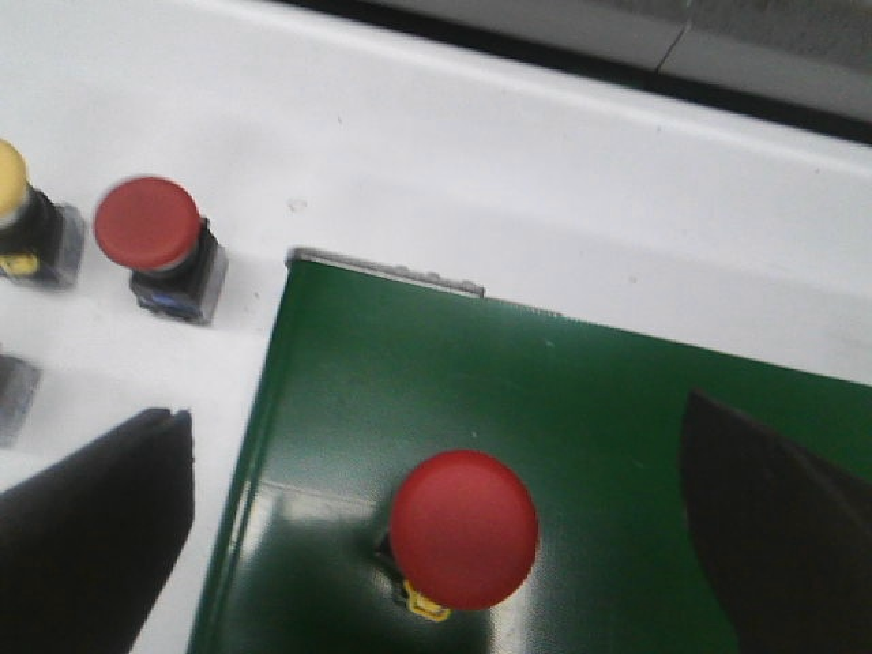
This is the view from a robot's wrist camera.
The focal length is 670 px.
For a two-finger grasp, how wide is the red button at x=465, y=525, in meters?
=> around 0.037 m
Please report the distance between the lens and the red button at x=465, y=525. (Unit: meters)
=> around 0.166 m
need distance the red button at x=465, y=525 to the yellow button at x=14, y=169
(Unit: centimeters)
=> around 21.7 cm
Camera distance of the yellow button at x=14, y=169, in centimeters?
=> around 25.5 cm
